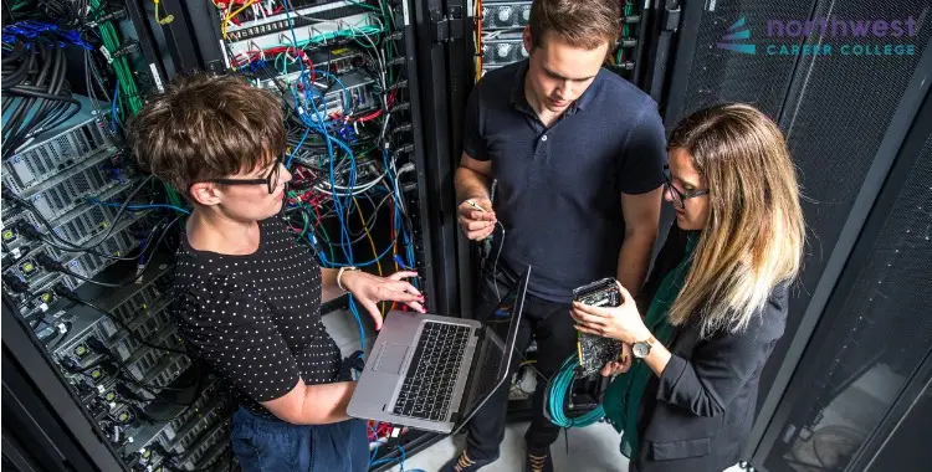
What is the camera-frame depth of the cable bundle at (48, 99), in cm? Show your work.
Edges: (9, 24), (5, 161)
Actual size across the line of sight ≈ 28.9 cm
Size in pixels = √((9 − 5)² + (161 − 24)²) = 137 px
Focal length ≈ 580 px
Depth = focal length × actual size ÷ size in pixels = 580 × 28.9 ÷ 137 = 122.4 cm
